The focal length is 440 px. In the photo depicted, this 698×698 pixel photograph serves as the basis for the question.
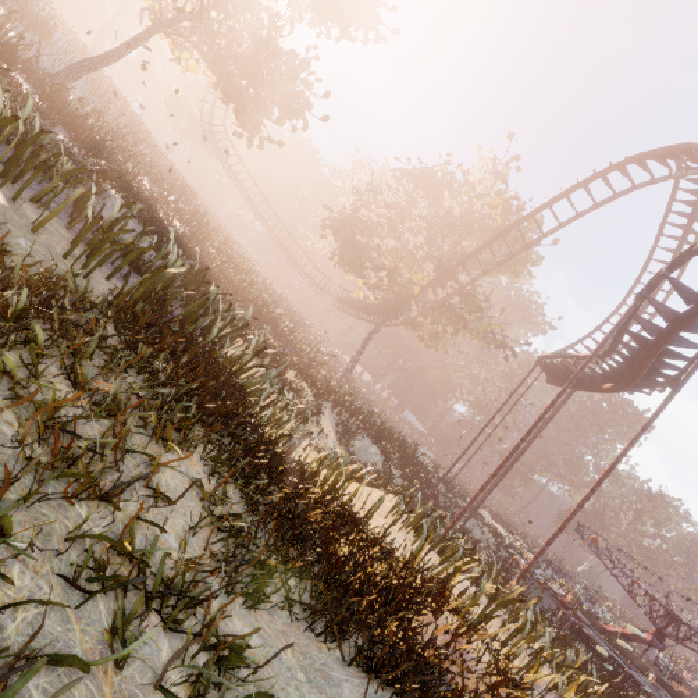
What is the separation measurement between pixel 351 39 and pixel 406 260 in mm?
12682

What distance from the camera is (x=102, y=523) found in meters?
2.55

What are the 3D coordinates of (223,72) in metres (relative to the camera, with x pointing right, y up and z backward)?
(-5.58, 12.03, -19.35)

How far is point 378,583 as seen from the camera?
590cm

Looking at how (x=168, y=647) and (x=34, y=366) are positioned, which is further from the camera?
(x=34, y=366)

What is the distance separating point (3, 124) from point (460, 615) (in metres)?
8.77

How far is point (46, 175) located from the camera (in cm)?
754

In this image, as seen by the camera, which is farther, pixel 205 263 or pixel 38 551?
pixel 205 263

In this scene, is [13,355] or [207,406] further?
[207,406]

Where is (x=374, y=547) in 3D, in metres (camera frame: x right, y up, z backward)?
(0.38, -3.18, -7.10)

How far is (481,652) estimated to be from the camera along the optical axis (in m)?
6.48

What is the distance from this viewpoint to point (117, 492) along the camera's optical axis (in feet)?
9.49

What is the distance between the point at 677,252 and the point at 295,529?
33.9 metres

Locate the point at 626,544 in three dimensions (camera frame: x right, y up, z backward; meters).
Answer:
(44.76, -31.97, -75.41)

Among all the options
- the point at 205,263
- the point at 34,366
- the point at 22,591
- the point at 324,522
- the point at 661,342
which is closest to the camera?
the point at 22,591

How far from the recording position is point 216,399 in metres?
5.97

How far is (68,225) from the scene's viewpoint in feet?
23.2

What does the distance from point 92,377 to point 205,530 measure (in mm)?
1690

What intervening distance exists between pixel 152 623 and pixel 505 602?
22.9ft

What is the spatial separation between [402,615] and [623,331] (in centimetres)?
1319

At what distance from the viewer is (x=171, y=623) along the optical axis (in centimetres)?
260

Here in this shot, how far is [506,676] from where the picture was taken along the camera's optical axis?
5.90 metres

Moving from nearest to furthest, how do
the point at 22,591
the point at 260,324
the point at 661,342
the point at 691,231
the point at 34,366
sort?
the point at 22,591
the point at 34,366
the point at 661,342
the point at 260,324
the point at 691,231
